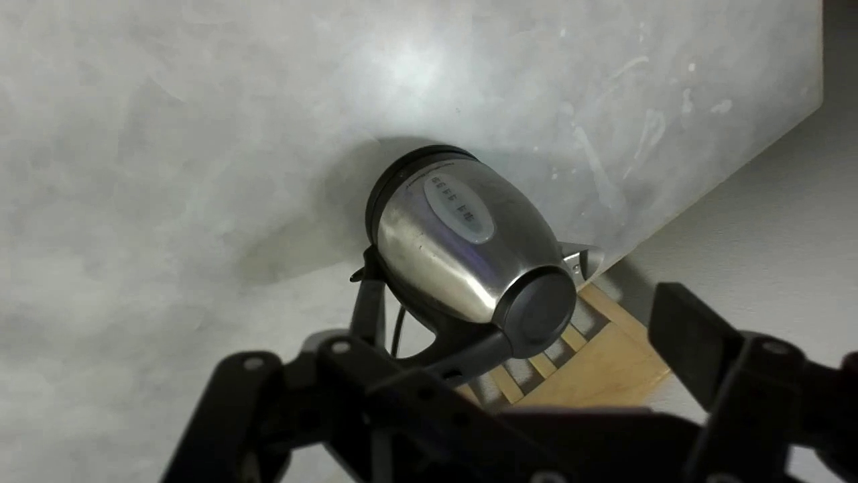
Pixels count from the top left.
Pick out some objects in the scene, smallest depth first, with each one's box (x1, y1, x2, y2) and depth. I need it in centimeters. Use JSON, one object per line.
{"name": "stainless steel electric kettle", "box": [357, 146, 603, 384], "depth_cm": 40.5}
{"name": "wooden chair", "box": [489, 284, 670, 408], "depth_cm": 64.6}

